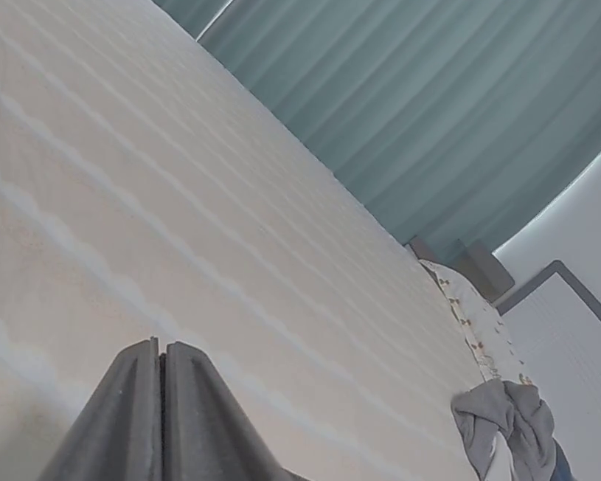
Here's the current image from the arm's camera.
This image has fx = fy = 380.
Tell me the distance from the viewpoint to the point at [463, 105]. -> The camera is 1567 millimetres from the point at [463, 105].
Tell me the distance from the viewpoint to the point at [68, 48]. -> The camera is 323 millimetres from the point at [68, 48].
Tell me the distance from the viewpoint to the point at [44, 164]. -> The camera is 206 millimetres from the point at [44, 164].
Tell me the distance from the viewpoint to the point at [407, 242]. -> The camera is 1927 millimetres from the point at [407, 242].
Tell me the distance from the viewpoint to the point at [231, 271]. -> The camera is 333 millimetres from the point at [231, 271].
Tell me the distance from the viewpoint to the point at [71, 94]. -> The camera is 280 millimetres from the point at [71, 94].
